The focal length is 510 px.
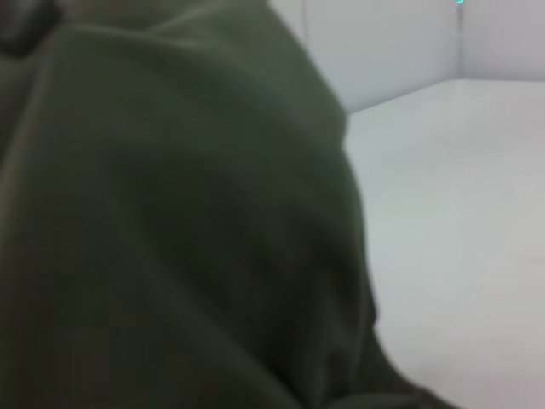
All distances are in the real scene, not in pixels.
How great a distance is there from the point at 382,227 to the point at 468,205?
0.298 feet

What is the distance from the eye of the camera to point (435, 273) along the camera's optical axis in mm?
406

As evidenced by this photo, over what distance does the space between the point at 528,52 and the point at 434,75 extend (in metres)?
0.178

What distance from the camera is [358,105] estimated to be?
3.168ft

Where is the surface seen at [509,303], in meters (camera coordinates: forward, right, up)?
(0.357, 0.159, -0.067)

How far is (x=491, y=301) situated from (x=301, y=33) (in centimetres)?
61.7

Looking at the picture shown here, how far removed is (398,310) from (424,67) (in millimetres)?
783

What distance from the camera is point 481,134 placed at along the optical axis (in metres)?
0.721

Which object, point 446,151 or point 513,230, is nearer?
point 513,230

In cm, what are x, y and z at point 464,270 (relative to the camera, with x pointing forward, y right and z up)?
(40.4, 14.5, -5.0)

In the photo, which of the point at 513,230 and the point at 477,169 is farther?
the point at 477,169

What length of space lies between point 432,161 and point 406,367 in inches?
15.20

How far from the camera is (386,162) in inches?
26.51

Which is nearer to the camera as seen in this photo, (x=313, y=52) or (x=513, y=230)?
(x=513, y=230)

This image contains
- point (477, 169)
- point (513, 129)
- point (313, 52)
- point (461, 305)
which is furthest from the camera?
point (313, 52)

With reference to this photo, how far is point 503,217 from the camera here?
477mm

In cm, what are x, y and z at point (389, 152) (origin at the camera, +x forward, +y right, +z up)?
(70.5, 15.3, 7.3)

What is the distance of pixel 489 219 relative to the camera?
48.0 cm

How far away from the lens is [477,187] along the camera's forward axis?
55.2 cm

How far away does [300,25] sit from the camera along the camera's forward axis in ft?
2.789

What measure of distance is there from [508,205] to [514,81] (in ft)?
1.888

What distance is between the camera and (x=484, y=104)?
86.3 cm

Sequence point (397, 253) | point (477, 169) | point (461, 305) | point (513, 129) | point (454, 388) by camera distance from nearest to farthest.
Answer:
point (454, 388) → point (461, 305) → point (397, 253) → point (477, 169) → point (513, 129)
